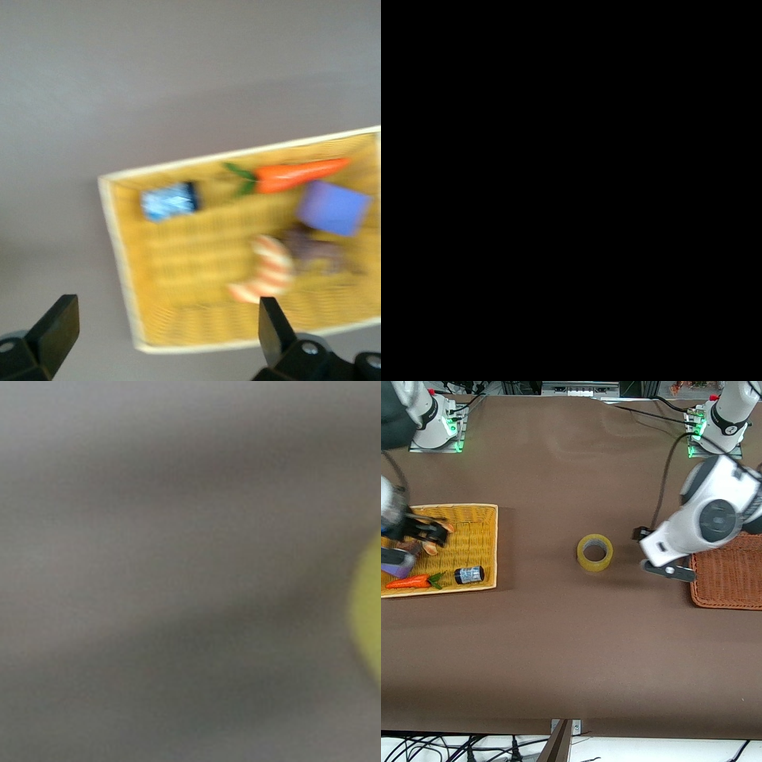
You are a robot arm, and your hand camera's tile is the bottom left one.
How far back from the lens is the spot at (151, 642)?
Approximately 33.2 cm.

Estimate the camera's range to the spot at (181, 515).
That's 31.6 cm.

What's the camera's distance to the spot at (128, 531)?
The depth is 31.6 cm.

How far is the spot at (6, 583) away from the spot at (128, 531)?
It's about 5.6 cm.

